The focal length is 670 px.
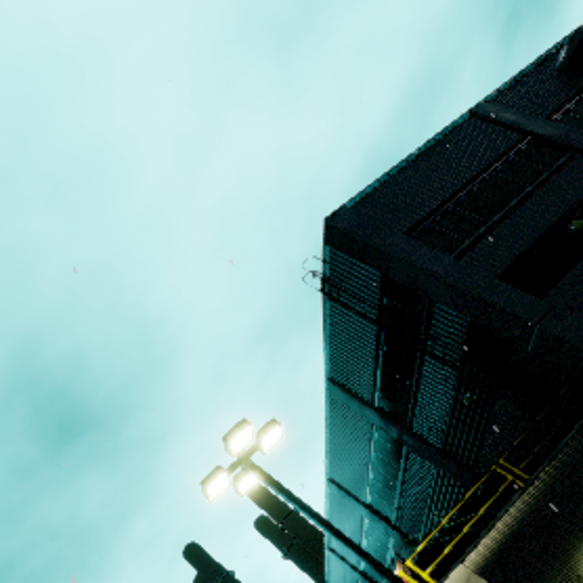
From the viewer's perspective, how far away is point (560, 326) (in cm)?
1892

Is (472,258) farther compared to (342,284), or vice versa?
(342,284)

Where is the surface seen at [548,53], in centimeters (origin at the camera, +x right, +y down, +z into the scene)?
(1002, -884, 2984)

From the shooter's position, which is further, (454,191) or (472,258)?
(454,191)

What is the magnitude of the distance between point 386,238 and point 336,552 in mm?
24042

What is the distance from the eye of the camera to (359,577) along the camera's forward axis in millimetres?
37919

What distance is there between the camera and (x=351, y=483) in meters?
32.4

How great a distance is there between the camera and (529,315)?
19.3m

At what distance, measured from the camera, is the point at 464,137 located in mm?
26240

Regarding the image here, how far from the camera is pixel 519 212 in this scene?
22901 millimetres

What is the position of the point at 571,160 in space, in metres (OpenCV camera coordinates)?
(9.33, -4.00, 24.76)

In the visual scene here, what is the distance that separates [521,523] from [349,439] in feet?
51.2

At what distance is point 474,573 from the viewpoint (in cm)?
1376

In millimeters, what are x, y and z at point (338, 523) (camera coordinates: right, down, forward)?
(2791, 13148, 36201)

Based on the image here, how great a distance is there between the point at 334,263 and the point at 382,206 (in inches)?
94.5

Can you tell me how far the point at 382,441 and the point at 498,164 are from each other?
453 inches

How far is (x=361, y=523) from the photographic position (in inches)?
1341

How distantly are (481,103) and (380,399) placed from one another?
1151 cm

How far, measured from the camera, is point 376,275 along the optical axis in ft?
75.0

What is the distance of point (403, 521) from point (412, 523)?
22.2 inches
